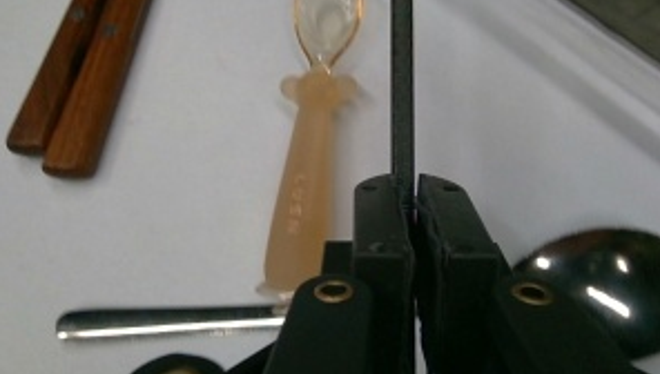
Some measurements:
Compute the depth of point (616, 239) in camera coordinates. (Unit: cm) Depth: 12.6 cm.
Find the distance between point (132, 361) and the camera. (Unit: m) Estimated at 0.150 m.
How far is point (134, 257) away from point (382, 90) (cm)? Roughly 10.3 cm in a straight line.
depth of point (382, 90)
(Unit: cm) About 17.6 cm from the camera.
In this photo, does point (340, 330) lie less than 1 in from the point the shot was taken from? no
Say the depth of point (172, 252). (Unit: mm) Point (172, 252) sits about 163 mm away.
